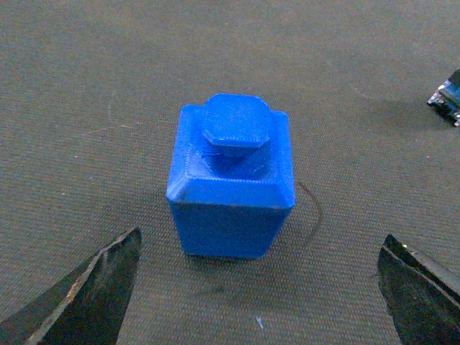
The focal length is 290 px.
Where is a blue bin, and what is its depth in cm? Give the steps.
Position in the image: (231, 194)
Endpoints: (170, 172), (293, 178)
Size in pixels = √((293 - 170)² + (178 - 172)²) = 123 px
Actual size ≈ 4.5 cm
Distance = focal length · actual size / size in pixels = 290 · 4.5 / 123 = 10.6 cm
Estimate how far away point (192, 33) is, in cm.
27.1
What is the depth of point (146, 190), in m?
0.18
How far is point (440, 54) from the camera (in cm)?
29.0
